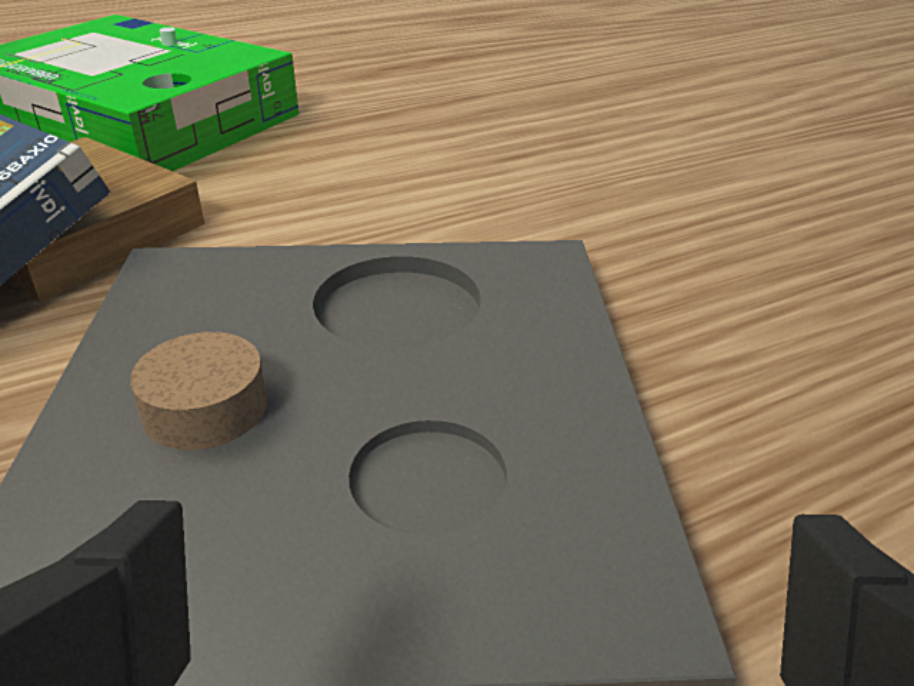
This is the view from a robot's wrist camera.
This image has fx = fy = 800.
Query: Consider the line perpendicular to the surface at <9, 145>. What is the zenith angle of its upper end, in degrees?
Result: 19
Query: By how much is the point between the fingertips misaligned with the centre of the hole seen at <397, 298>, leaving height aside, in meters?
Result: 0.153
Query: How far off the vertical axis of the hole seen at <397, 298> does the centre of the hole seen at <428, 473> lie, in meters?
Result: 0.080
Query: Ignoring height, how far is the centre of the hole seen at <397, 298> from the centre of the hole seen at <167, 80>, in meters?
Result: 0.191
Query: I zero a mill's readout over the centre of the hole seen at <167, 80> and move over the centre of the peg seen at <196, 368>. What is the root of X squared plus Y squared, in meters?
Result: 0.218
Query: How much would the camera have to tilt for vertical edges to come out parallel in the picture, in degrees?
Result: 36
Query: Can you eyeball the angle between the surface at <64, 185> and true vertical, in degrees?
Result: 0
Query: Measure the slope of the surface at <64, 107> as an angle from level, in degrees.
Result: 90
